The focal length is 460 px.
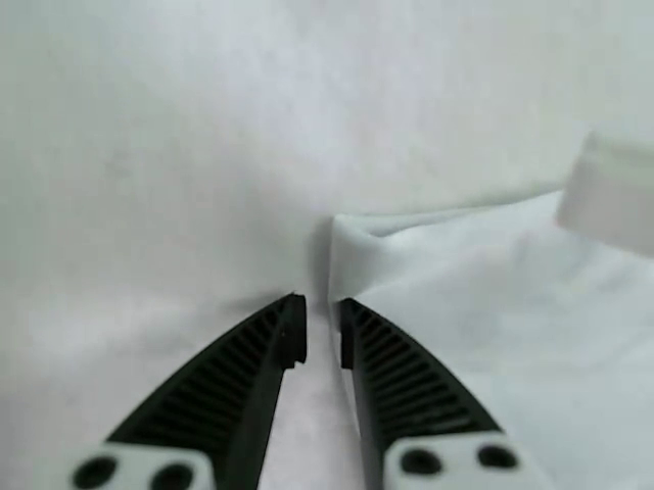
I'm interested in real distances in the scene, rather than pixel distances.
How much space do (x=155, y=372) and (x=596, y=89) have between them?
163mm

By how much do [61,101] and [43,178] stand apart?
0.02 m

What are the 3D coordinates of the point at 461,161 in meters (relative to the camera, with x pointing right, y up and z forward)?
(0.042, 0.025, 0.142)

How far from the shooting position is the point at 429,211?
145 millimetres

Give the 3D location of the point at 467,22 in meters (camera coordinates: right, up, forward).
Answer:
(0.040, 0.062, 0.130)

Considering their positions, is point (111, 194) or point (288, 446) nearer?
point (111, 194)

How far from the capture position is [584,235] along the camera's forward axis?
0.14 meters

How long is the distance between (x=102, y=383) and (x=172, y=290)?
0.04m

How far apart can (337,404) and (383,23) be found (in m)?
0.12

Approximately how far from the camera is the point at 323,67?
5.14 inches

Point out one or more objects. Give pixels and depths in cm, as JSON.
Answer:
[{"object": "white shirt", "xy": [459, 305], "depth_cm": 15.0}]

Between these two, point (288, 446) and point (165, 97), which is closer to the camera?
point (165, 97)

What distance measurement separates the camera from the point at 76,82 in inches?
4.92

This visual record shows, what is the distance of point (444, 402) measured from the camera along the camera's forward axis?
8.9 cm

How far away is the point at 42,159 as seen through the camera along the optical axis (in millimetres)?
130

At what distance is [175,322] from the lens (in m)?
0.15

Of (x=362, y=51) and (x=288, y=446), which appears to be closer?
(x=362, y=51)

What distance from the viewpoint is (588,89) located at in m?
0.14
